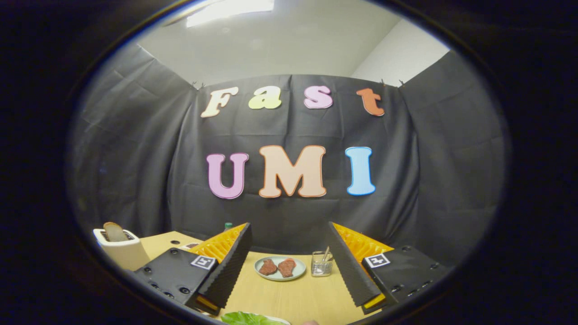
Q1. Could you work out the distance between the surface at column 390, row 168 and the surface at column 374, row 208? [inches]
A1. 11.6 inches

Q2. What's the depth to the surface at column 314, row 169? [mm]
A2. 779 millimetres

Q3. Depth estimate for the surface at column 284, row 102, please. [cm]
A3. 87.8 centimetres

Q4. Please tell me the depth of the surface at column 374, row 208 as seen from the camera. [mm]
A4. 717 millimetres

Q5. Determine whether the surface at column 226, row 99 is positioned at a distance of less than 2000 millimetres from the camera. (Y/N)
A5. Y

